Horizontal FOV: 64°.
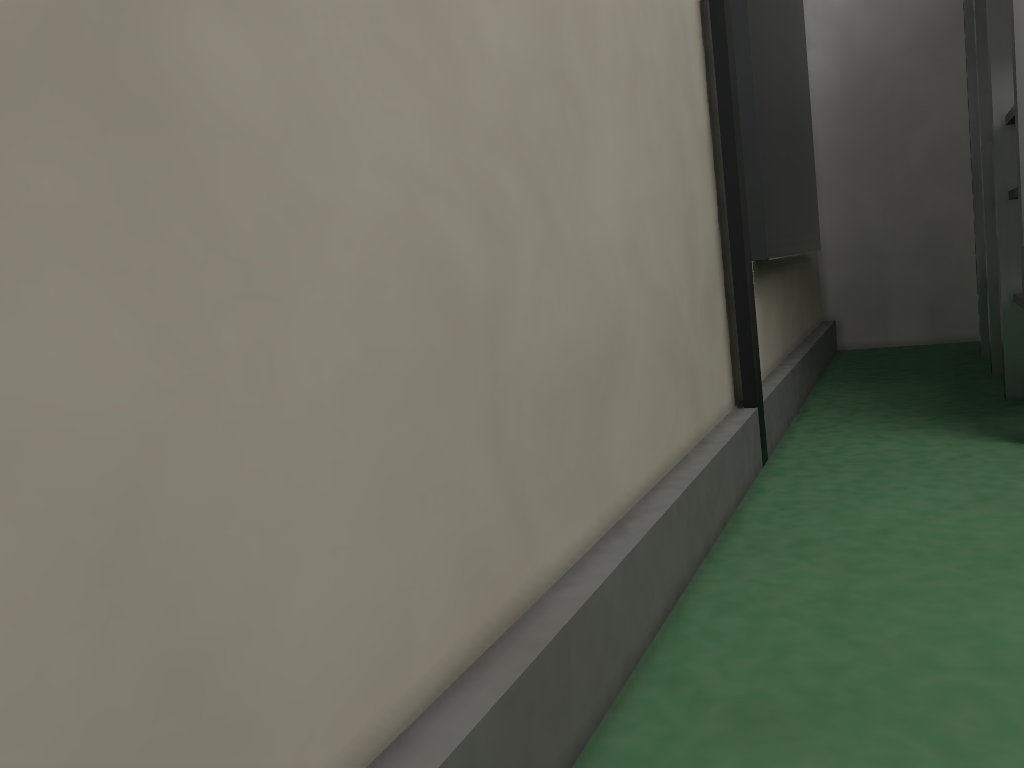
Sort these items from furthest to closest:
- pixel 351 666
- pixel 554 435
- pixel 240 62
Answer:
pixel 554 435, pixel 351 666, pixel 240 62

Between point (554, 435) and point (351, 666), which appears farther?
point (554, 435)

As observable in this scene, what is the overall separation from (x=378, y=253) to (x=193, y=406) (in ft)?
0.959

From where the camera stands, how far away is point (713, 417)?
2.176 m

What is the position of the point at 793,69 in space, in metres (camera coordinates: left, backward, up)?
(-1.239, -3.605, 1.385)

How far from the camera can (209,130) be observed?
65.2 cm

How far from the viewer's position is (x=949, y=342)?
4.581 m

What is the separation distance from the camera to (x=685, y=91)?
208.8 centimetres

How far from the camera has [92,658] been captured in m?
0.538

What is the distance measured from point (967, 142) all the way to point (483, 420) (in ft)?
14.375

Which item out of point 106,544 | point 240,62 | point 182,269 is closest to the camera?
point 106,544

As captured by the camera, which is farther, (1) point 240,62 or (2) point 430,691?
(2) point 430,691

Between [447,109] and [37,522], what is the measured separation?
0.677m

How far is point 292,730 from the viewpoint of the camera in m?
0.700

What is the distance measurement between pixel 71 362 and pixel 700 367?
1721 millimetres

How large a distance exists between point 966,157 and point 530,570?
4.327 meters

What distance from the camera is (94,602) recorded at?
1.776 feet

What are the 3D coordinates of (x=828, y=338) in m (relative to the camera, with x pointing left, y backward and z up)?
(-1.694, -4.383, 0.244)

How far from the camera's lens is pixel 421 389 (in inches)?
35.81

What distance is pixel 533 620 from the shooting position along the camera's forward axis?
1.081 meters

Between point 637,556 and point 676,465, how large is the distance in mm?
521

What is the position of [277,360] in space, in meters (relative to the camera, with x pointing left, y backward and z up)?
(0.203, -0.708, 0.020)
